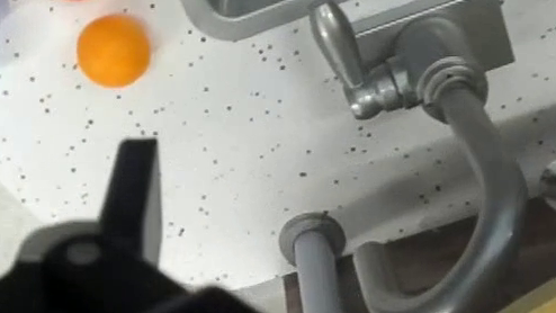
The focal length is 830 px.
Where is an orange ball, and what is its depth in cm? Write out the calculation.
Position in the image: (115, 53)
Edge pixels: (77, 51), (150, 51)
Size in the image = 150 − 77 = 73 px
Real size ≈ 4.1 cm
Depth = focal length × real size / size in the image = 830 × 4.1 / 73 = 46.6 cm
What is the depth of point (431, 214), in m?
0.538
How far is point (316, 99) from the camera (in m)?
0.505
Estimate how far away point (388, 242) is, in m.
0.547
